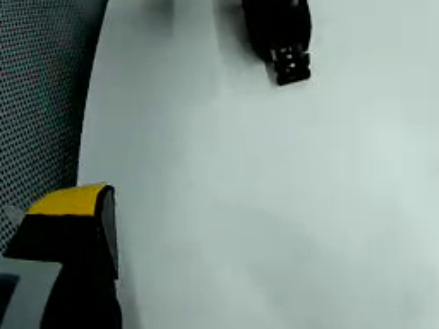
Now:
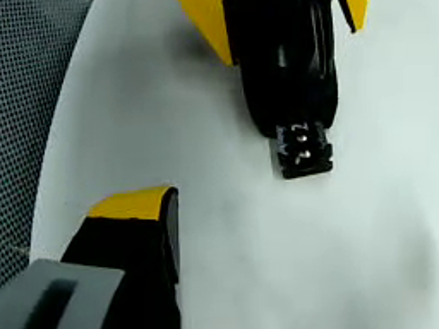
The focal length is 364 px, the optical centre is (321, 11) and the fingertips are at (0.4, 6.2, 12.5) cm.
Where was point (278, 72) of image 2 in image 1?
[273, 3]
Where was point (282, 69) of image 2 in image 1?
[275, 0]
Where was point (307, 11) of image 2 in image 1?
out of view
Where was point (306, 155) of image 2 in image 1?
[292, 65]
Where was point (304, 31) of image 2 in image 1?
out of view
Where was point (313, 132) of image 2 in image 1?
[296, 51]
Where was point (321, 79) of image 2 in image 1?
[300, 11]
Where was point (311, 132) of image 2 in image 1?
[294, 52]
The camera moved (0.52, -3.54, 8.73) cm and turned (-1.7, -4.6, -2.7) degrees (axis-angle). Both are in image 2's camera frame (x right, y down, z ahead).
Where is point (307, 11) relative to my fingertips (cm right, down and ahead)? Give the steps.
Match in image 1: out of view, so can't triangulate
Estimated depth ~ 14.3 cm
Right of the camera = (x - centre x) * depth / focal length = (307 - 321) * 14.3 / 364 = -0.6 cm
Down from the camera = (y - centre y) * depth / focal length = (11 - 11) * 14.3 / 364 = 0.0 cm
Offset = (right, down, depth) - fingertips = (-0.6, 0.0, 14.3) - (0.4, 6.2, 12.5) = (-1.0, -6.2, 1.8) cm
Between the fingers? no
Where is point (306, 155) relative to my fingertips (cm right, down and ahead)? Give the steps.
Match in image 1: (292, 65)
Lens distortion: small
Without the rotation = (292, 65) rotated by (1.7, 4.6, 2.7) degrees = (319, 53)
Parallax in y = 53 - 155 = -102 px
Pixels from centre = 53 - 11 = 42 px
Depth = (focal length * move down - pixels from centre * move ahead) / parallax = (364 * (-3.54) - 42 * 8.73) / (-102) = (-1288.56 - 366.66) / (-102) = -1655.22 / (-102) = 16.2 cm
Right of the camera ~ -0.8 cm
Down from the camera ~ 6.8 cm
Offset = (right, down, depth) - fingertips = (-0.8, 6.8, 16.2) - (0.4, 6.2, 12.5) = (-1.2, 0.6, 3.7) cm
Between the fingers? no
